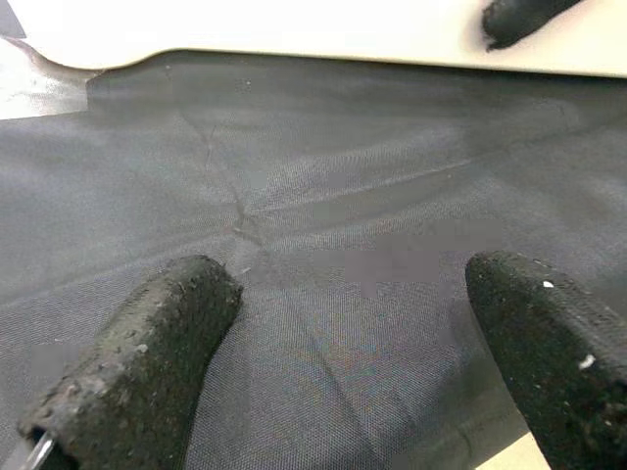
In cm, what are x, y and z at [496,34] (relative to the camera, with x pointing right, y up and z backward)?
(8.1, 9.0, -17.8)

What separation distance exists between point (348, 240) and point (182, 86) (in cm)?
10.2

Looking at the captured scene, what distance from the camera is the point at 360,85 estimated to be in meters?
0.19

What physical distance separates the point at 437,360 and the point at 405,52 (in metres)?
0.15

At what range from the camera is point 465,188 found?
0.16m

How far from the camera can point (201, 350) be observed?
8.1cm

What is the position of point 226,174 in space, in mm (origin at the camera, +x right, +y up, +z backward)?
(-32, 22, -143)

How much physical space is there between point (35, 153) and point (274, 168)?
0.08 metres

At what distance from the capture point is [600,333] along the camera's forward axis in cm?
6.1

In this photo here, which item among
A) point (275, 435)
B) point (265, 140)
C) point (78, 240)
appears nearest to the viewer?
point (275, 435)

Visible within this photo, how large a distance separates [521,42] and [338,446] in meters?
0.20

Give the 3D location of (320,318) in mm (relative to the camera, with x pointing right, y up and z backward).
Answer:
(1, -23, -110)

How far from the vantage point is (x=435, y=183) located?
6.32 inches

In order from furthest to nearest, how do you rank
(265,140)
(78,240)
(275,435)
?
(265,140), (78,240), (275,435)

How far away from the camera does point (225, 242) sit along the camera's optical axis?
12.6 cm

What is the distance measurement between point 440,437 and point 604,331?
0.172ft

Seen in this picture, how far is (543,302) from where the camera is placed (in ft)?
0.23

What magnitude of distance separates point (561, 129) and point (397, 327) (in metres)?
0.15

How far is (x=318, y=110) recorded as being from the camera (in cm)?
17.4

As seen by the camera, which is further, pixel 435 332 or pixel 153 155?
pixel 153 155

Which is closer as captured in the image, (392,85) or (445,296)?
(445,296)

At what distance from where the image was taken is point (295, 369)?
10.0 cm

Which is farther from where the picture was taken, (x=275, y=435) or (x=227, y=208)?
(x=227, y=208)
